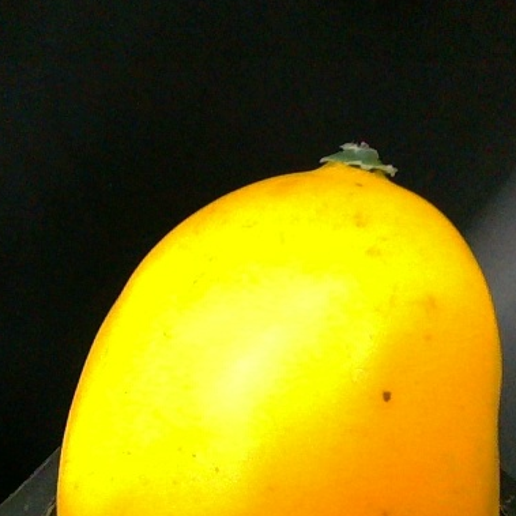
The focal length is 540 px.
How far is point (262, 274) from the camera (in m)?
0.064
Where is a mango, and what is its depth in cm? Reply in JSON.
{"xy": [289, 426], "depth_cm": 5.9}
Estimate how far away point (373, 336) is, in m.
0.061
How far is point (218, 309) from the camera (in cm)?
6.3
